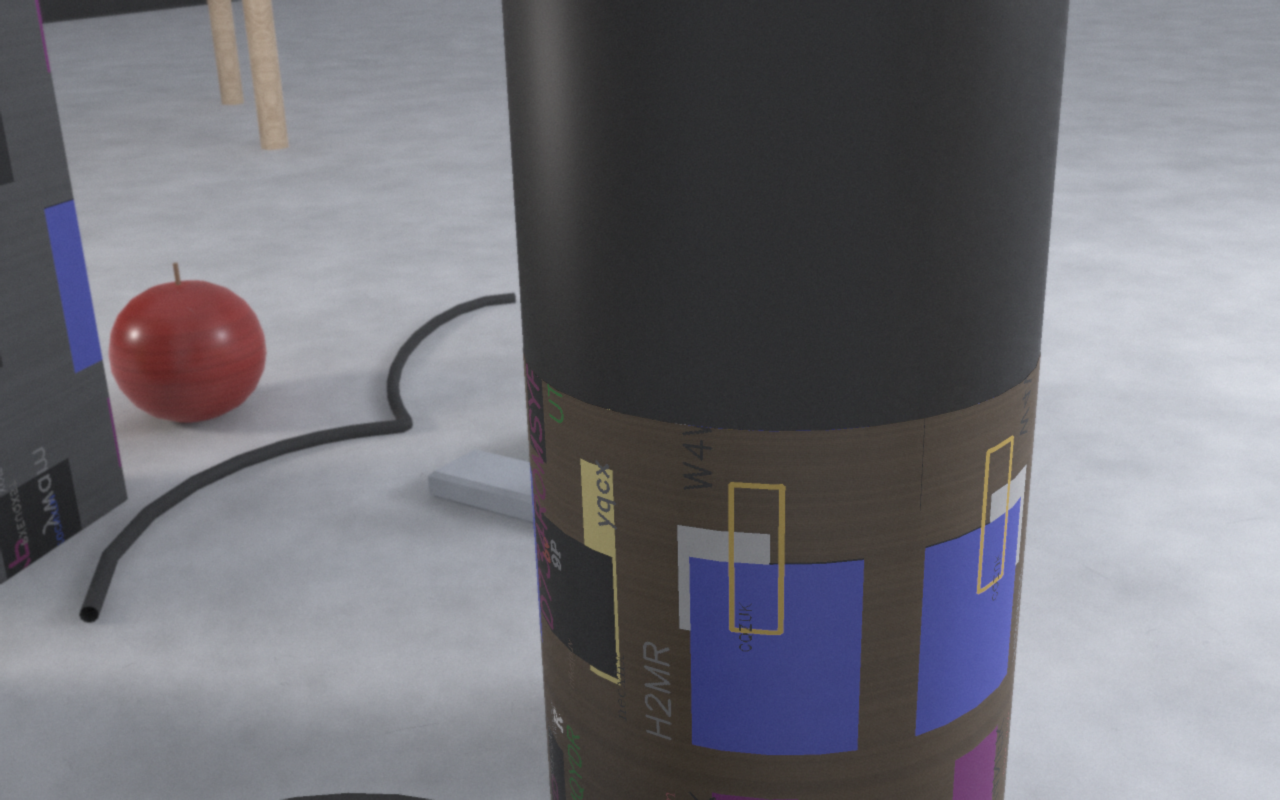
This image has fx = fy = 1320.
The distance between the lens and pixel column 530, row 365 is 218 millimetres.
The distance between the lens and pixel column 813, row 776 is 209 millimetres.
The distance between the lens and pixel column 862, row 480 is 192 millimetres.
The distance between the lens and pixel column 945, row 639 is 208 millimetres.
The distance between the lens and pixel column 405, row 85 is 1828 millimetres.
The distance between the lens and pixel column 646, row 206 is 183 millimetres.
